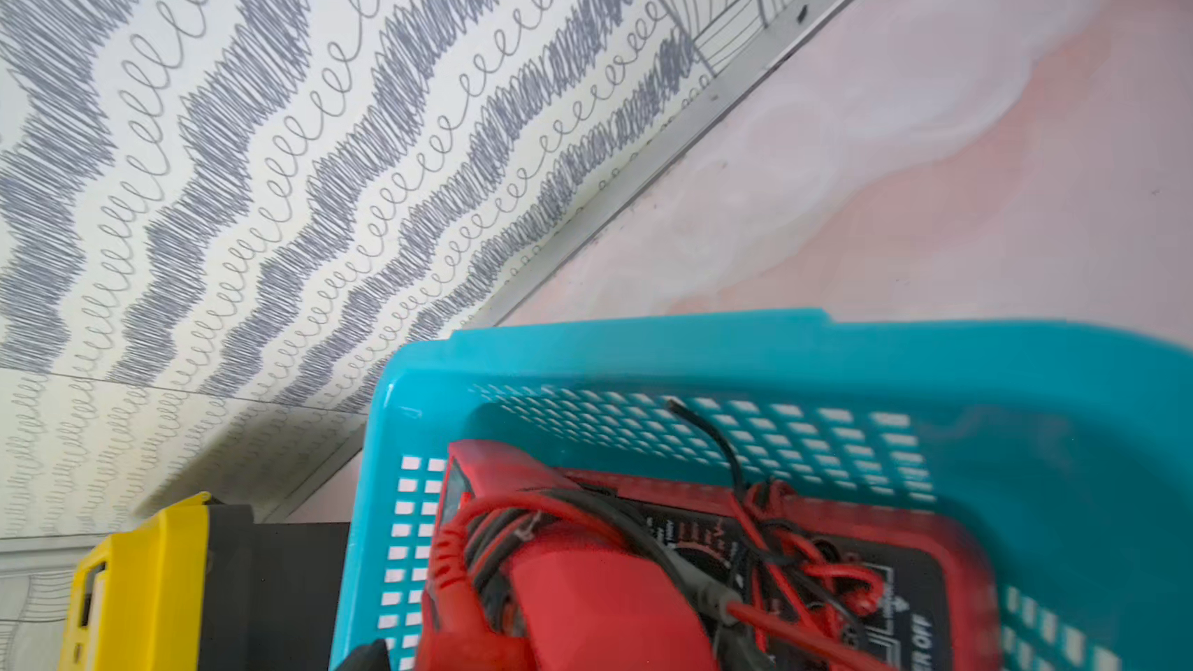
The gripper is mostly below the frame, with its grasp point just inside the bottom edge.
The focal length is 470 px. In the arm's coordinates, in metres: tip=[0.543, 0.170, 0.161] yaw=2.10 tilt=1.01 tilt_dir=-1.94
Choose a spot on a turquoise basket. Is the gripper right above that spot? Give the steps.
Turquoise basket: at (1034, 430)
Going straight down, the gripper lands at: (548, 666)
Gap right in the picture ≈ 0.077 m
Gap up in the picture ≈ 0.042 m
Picture right, in the arm's axes = (cos(yaw), sin(yaw)) = (cos(2.10), sin(2.10)) = (-0.505, 0.863)
Picture up, in the arm's axes = (-sin(yaw), cos(yaw)) = (-0.863, -0.505)
Move = gap right * picture right + gap up * picture up = 0.077 * (-0.505, 0.863) + 0.042 * (-0.863, -0.505) = (-0.075, 0.045) m
Target = tip + move = (0.543, 0.170) + (-0.075, 0.045) = (0.468, 0.215) m
Length of the move = sqrt((-0.075)^2 + 0.045^2) = 0.087 m
Lined up (within 0.02 m)? 0.087 >= 0.02, so no
